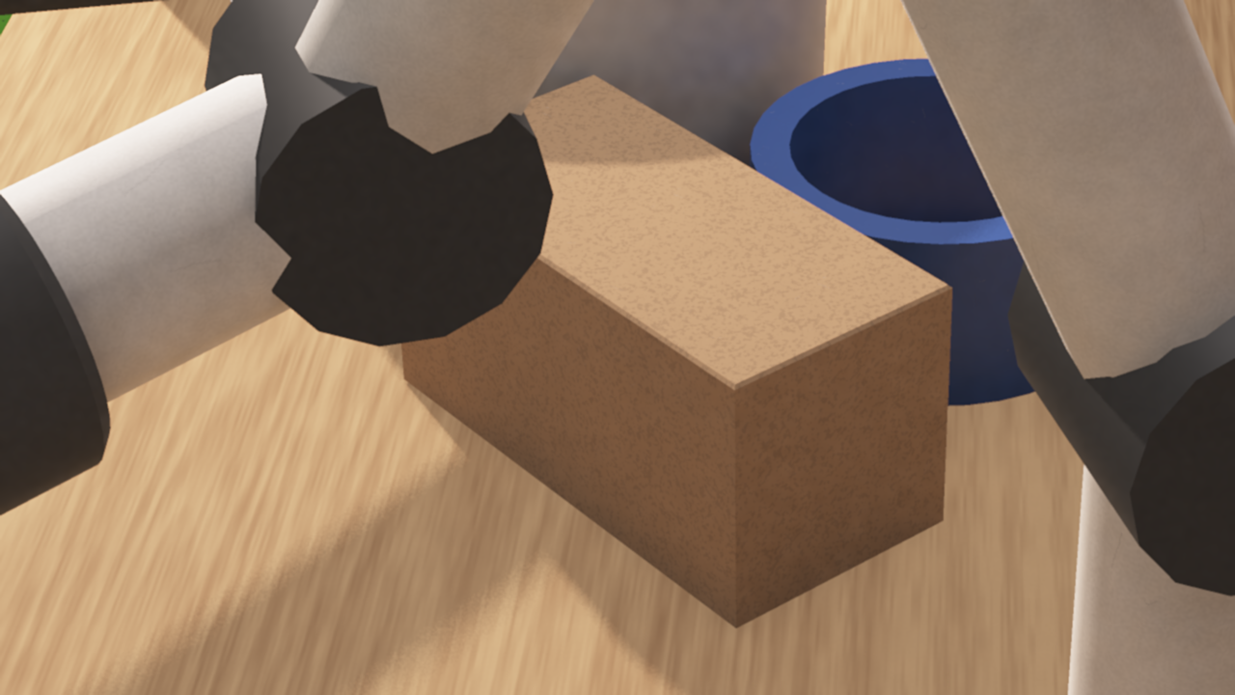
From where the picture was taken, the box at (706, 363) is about 682mm away.
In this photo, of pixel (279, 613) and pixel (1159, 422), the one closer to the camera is pixel (1159, 422).
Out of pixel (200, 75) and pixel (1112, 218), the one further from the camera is pixel (200, 75).
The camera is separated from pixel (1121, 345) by 524mm.
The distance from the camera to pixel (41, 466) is 525mm.
